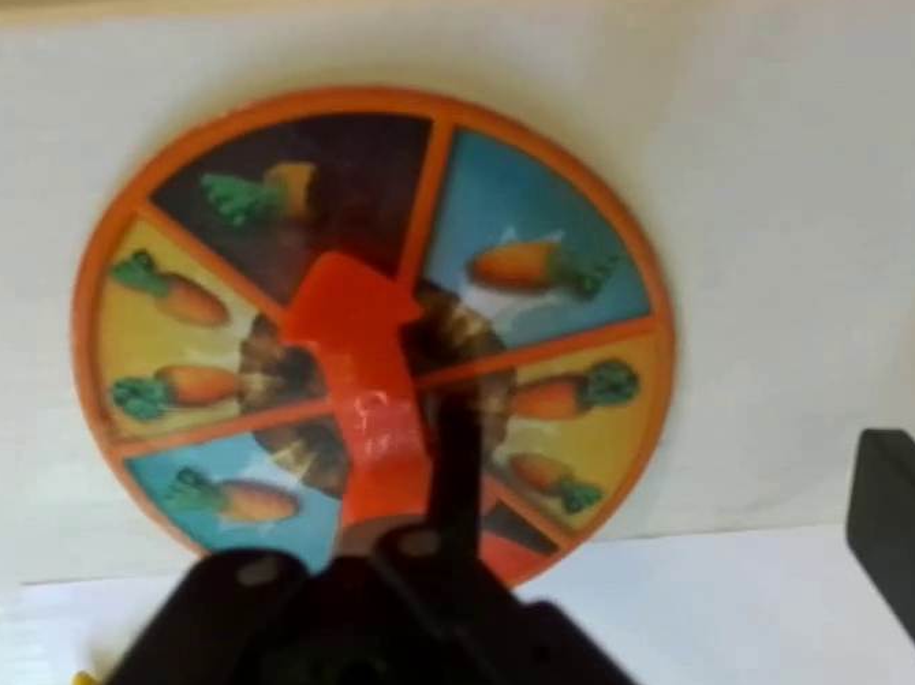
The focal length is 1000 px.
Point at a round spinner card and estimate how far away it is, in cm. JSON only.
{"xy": [392, 184], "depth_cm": 14.6}
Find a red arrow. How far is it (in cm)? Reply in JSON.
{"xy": [348, 310], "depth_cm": 15.2}
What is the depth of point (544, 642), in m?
0.096
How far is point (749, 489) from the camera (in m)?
0.180
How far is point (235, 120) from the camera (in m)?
0.140
